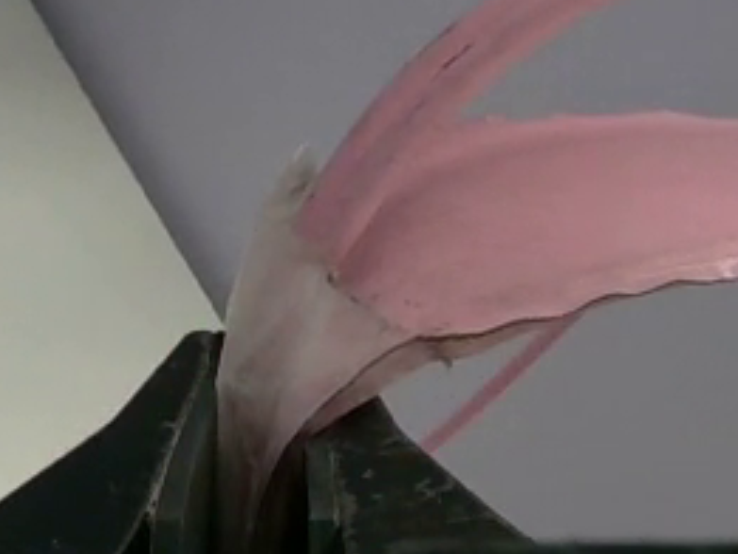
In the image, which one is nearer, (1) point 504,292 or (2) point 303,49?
(1) point 504,292

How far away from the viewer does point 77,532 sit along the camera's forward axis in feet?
0.27

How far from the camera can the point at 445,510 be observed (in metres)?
0.09

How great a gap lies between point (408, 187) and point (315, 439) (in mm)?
42

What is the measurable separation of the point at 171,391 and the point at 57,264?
0.74m

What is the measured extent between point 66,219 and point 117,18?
0.715 feet

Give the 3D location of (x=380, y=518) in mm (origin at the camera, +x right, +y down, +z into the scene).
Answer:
(1, 18, 86)

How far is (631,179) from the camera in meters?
0.14

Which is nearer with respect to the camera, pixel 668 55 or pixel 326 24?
pixel 668 55

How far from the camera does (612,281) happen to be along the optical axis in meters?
0.12

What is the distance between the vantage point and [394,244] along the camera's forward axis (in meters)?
0.13

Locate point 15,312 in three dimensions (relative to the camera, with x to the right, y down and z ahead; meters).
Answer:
(-0.247, 0.024, 0.761)

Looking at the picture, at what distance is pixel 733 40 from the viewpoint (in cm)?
79.3

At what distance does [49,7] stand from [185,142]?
186 millimetres

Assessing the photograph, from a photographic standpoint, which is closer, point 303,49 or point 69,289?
point 69,289

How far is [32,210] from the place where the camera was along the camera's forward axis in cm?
83.2

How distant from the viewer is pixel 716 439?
842mm
